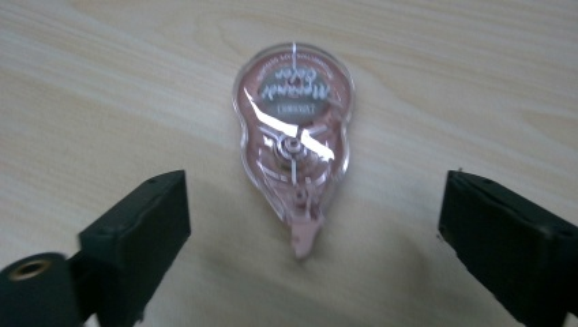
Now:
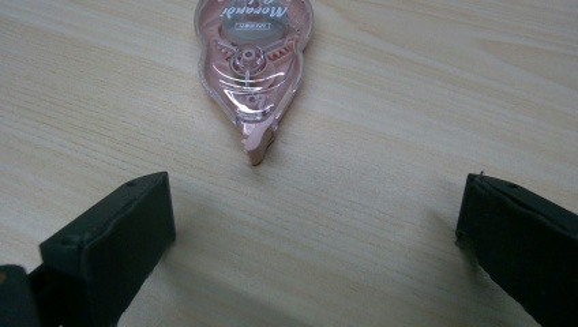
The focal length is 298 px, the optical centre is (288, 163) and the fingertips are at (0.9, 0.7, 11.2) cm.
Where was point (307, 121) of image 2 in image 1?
[352, 209]
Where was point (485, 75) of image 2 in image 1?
[531, 153]
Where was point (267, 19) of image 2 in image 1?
[310, 100]
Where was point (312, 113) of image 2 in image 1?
[357, 200]
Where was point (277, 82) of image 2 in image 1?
[322, 168]
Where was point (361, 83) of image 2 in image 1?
[404, 163]
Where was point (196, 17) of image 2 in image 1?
[235, 93]
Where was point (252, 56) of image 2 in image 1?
[298, 146]
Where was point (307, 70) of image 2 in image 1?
[349, 149]
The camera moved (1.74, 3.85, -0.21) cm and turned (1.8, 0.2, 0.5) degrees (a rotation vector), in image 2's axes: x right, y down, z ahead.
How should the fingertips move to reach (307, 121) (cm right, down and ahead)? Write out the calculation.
In image 1: (352, 209)
Lens distortion: small
Corrected for the turn = (352, 209) rotated by (-1.8, -0.2, -0.5) degrees = (352, 218)
Shift in y = 218 - 121 = 97 px
Pixels from centre = 218 - 163 = 55 px
Depth = (focal length × move down - pixels from centre × move ahead) / shift = (298 × 3.85 - 55 × (-0.21)) / 97 = (1147.3 - (-11.55)) / 97 = 1158.85 / 97 = 11.9 cm
Right of the camera = (x - centre x) × depth / focal length = (307 - 288) × 11.9 / 298 = 0.8 cm
Down from the camera = (y - centre y) × depth / focal length = (121 - 163) × 11.9 / 298 = -1.7 cm
From the fingertips = (right, down, depth) - fingertips = (0.8, -1.7, 11.9) - (0.9, 0.7, 11.2) = (-0.1, -2.4, 0.7) cm
Would closing now pinch that exact spot? no
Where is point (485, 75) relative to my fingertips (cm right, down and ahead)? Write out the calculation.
In image 1: (531, 153)
Lens distortion: small
Corrected for the turn = (531, 153) rotated by (-1.8, -0.2, -0.5) degrees = (529, 160)
Shift in y = 160 - 75 = 85 px
Pixels from centre = 160 - 163 = -3 px
Depth = (focal length × move down - pixels from centre × move ahead) / shift = (298 × 3.85 - (-3) × (-0.21)) / 85 = (1147.3 - 0.63) / 85 = 1146.67 / 85 = 13.5 cm
Right of the camera ≈ 9.1 cm
Down from the camera ≈ -4.0 cm
From the fingertips = (right, down, depth) - fingertips = (9.1, -4.0, 13.5) - (0.9, 0.7, 11.2) = (8.2, -4.7, 2.3) cm
Would closing now pinch that exact spot? no
